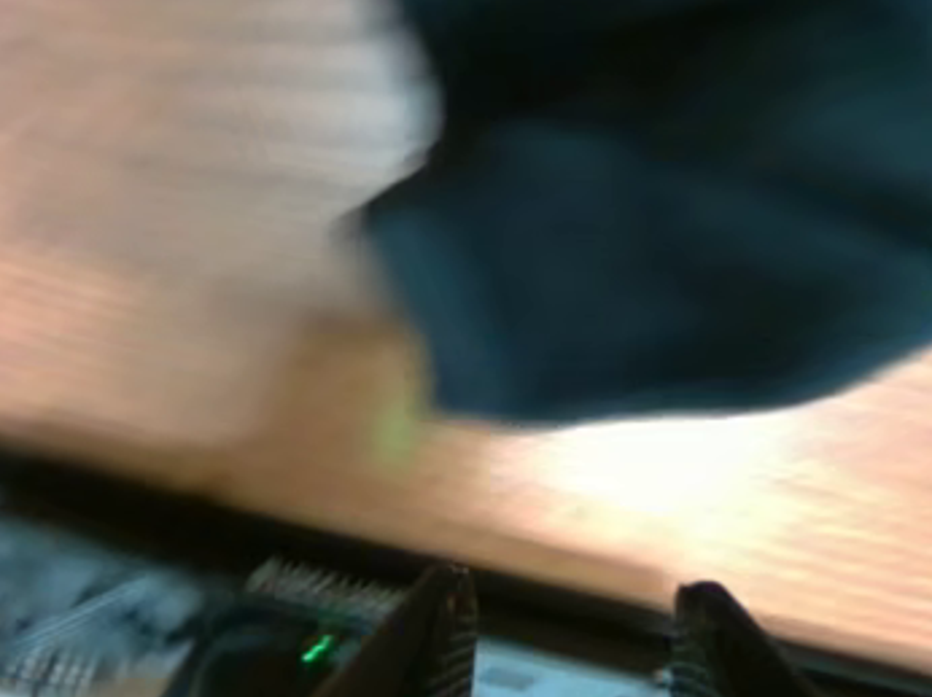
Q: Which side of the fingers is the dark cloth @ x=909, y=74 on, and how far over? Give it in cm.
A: right by 5.7
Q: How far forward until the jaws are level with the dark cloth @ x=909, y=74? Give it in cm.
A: 8.1
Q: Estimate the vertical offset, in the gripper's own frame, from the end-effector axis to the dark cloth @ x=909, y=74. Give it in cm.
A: up by 4.2
